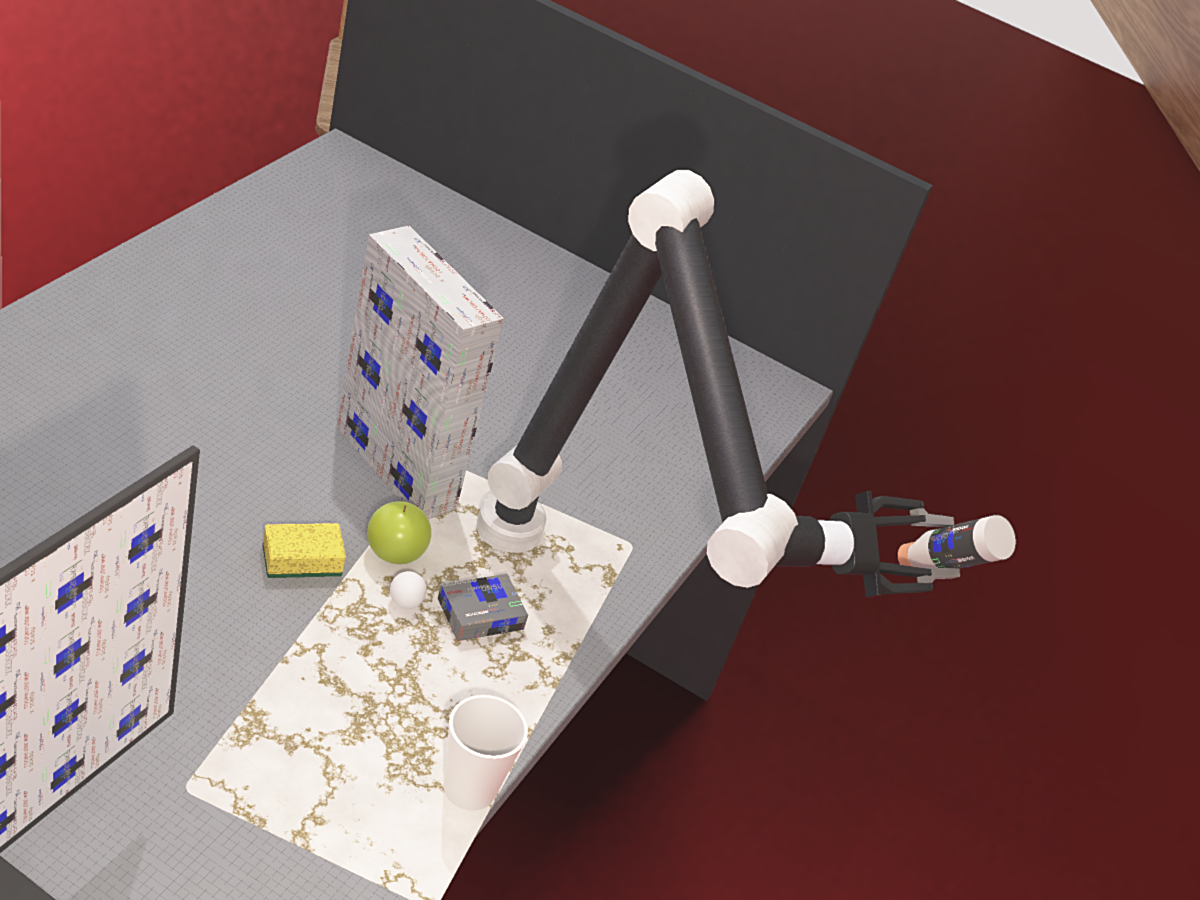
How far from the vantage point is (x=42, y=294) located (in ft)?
6.964

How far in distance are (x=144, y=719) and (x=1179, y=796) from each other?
2147 mm

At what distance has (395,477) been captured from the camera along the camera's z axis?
197.9cm

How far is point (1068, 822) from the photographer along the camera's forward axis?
2838mm

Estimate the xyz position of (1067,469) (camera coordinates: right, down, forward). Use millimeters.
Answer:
(1089, 45, 3664)

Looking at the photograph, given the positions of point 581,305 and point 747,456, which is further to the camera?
point 581,305

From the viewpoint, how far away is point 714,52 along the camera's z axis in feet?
16.069

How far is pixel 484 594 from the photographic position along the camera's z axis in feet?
6.106

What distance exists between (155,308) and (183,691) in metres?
0.673

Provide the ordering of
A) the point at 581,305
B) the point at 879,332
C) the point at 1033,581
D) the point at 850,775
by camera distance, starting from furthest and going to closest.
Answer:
1. the point at 879,332
2. the point at 1033,581
3. the point at 850,775
4. the point at 581,305

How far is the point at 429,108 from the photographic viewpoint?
2.506 metres

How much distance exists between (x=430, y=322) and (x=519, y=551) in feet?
1.059

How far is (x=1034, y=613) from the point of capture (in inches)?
127.95

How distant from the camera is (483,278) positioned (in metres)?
2.397

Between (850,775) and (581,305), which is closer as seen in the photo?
(581,305)

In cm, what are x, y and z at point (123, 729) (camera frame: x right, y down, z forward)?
(-44.3, 26.0, 146.2)

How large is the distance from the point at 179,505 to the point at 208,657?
439mm

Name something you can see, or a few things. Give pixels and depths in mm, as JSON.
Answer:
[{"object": "bottle", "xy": [961, 545], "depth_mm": 1615}, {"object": "ball", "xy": [408, 589], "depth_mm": 1824}]
